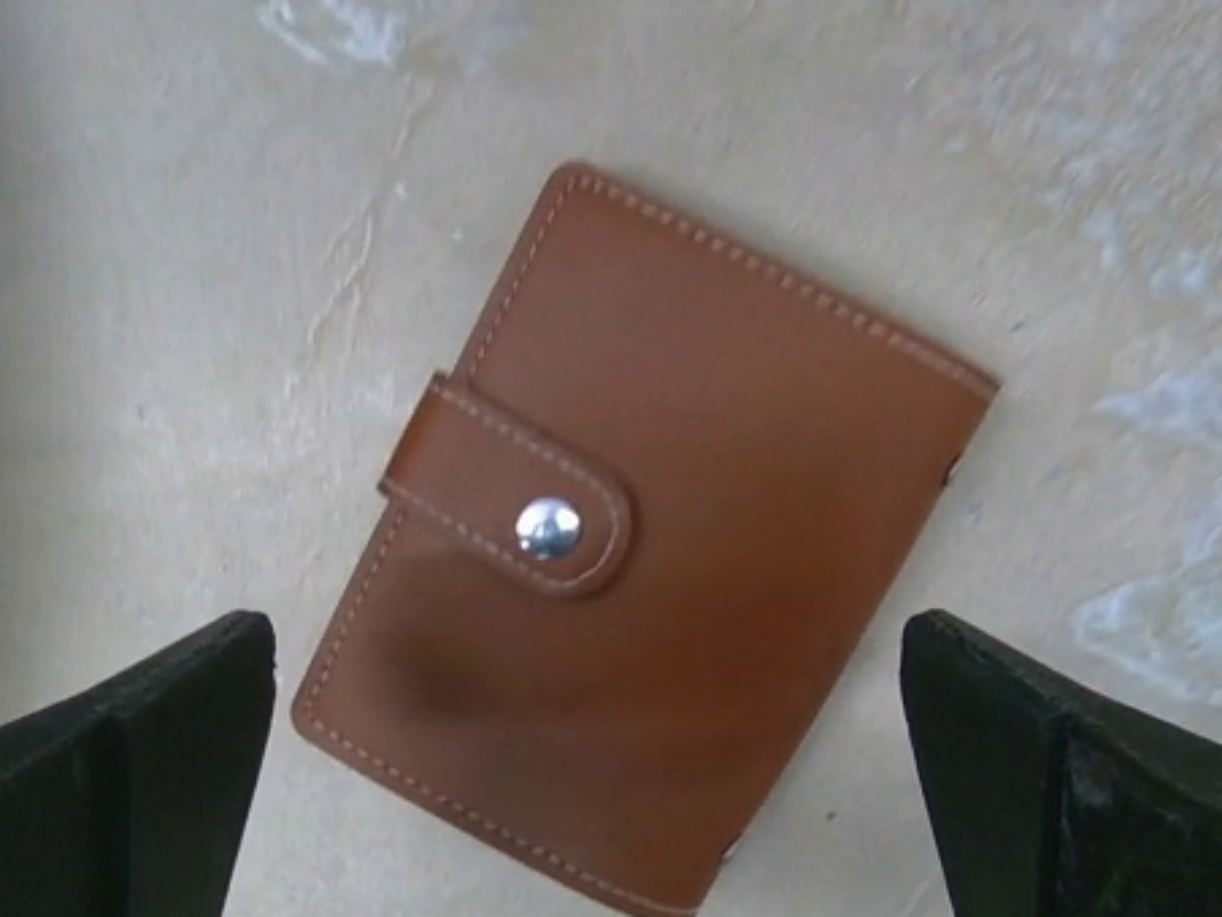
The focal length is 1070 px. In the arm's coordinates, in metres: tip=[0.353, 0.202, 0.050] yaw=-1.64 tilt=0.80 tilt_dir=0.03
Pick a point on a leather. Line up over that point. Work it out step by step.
Leather: pixel (752, 439)
Spot straight below the gripper: (602, 604)
Error right in the image ~ 0.024 m
Error up in the image ~ 0.027 m
Image right, in the arm's axes = (cos(yaw), sin(yaw)) = (cos(-1.64), sin(-1.64)) = (-0.069, -0.998)
Image up, in the arm's axes = (-sin(yaw), cos(yaw)) = (0.998, -0.069)
Move = error right * image right + error up * image up = 0.024 * (-0.069, -0.998) + 0.027 * (0.998, -0.069) = (0.025, -0.026) m
Target = tip + move = (0.353, 0.202) + (0.025, -0.026) = (0.378, 0.176) m
Distance to move = sqrt(0.025**2 + (-0.026)**2) = 0.036 m
Lined up already (within 0.02 m)? 0.036 >= 0.02, so no
